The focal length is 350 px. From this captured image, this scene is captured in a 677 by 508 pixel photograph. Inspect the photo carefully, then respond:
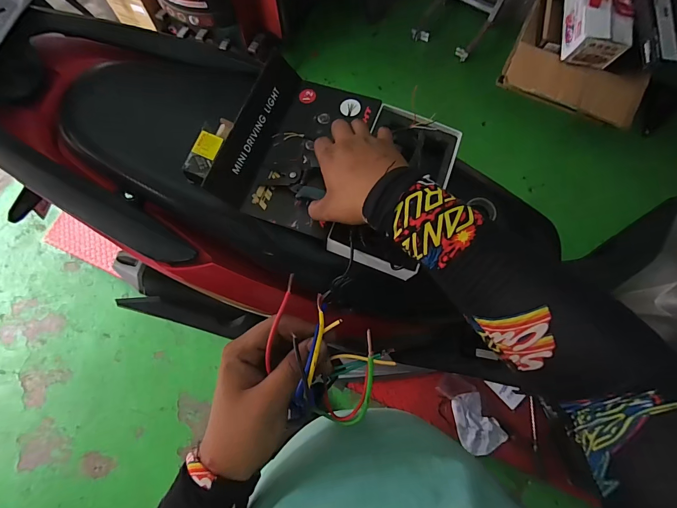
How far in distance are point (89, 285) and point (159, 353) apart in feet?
1.459

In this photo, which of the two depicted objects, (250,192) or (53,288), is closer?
(250,192)

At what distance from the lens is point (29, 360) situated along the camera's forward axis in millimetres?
1387

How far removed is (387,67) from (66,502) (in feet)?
7.520

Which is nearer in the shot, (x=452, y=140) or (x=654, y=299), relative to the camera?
(x=452, y=140)

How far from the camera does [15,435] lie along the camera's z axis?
1314mm

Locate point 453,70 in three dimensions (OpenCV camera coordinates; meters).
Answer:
(0.589, -0.945, 1.808)

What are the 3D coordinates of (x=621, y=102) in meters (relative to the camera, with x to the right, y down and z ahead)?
(1.170, -0.627, 1.455)

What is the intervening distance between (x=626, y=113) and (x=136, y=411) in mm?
2292

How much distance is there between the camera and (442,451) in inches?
11.27

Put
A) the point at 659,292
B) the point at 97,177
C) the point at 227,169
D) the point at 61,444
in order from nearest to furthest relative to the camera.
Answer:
the point at 227,169 < the point at 97,177 < the point at 659,292 < the point at 61,444

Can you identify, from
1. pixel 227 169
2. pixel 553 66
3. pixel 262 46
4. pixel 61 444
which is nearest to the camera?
pixel 227 169

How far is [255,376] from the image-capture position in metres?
0.266

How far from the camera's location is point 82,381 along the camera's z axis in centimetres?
133.4

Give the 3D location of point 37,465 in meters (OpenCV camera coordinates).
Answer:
(-1.097, 0.772, 1.284)

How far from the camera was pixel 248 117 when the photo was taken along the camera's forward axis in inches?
18.04

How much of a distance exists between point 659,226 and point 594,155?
100.5 cm

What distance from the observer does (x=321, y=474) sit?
0.889 ft

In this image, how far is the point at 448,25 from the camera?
6.036ft

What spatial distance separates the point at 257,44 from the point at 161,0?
422 millimetres

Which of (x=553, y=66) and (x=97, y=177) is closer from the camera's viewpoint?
(x=97, y=177)

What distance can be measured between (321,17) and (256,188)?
5.592 ft

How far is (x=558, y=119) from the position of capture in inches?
64.60
